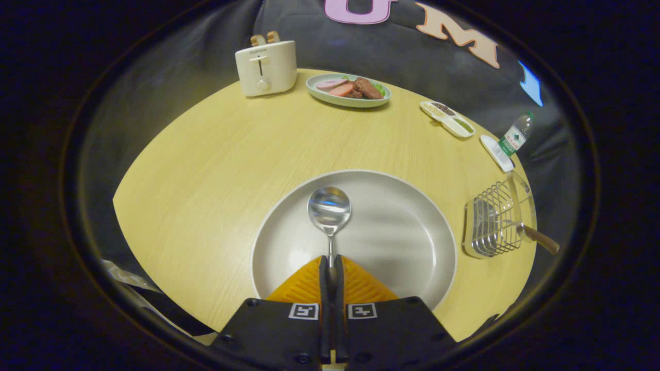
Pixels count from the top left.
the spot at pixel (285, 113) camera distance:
300 millimetres.
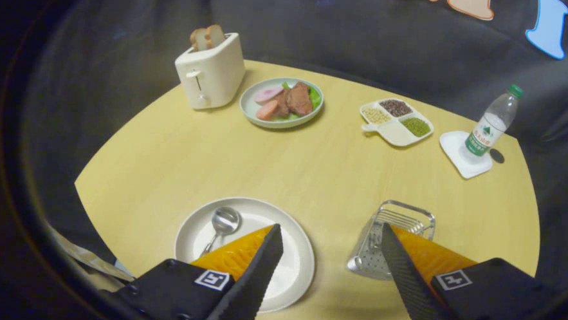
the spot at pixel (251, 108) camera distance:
527 millimetres.
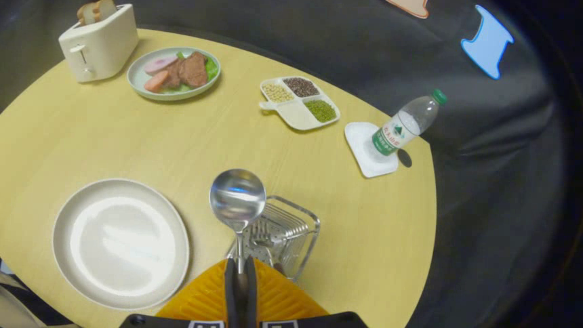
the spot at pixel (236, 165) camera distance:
357 millimetres.
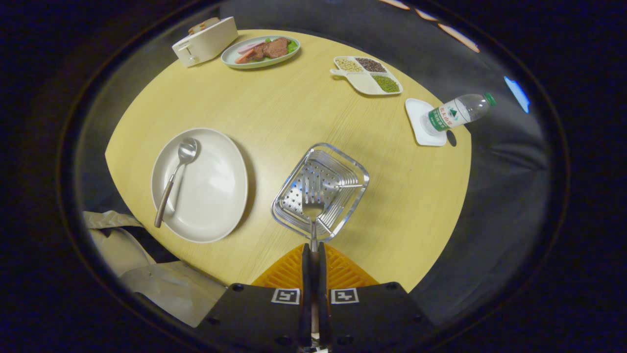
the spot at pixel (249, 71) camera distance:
258 millimetres.
